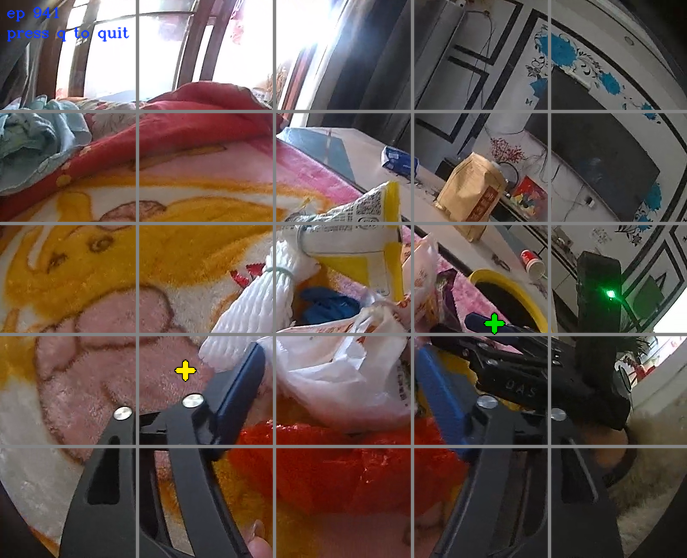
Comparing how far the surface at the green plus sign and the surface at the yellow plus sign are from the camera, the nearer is the surface at the yellow plus sign.
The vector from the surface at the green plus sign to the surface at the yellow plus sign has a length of 252 mm.
